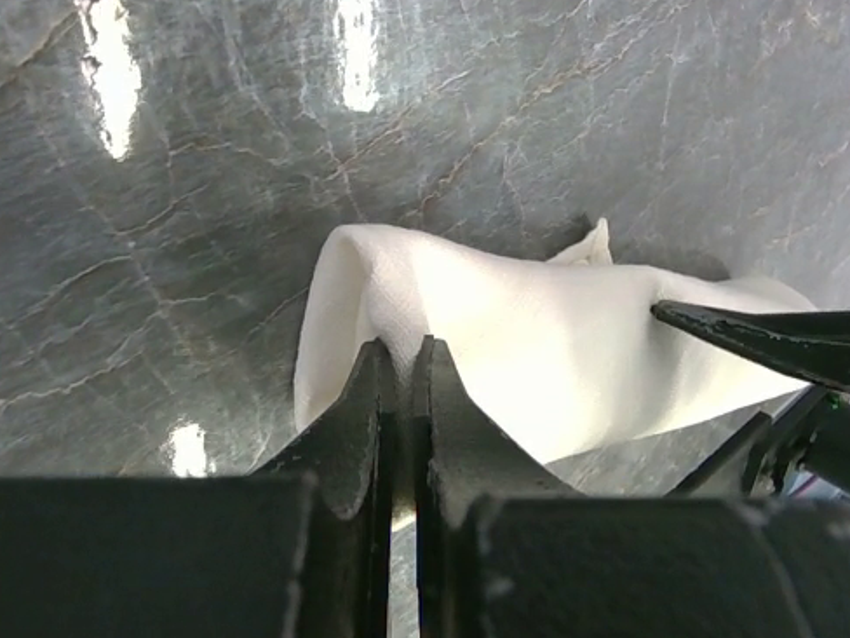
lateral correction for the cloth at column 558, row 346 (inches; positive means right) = +1.6
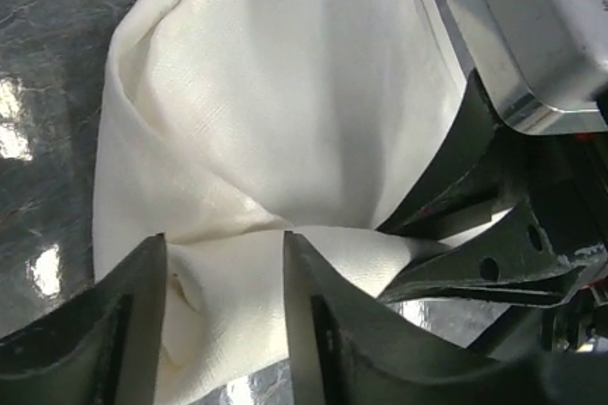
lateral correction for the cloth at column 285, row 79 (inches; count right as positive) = +0.9
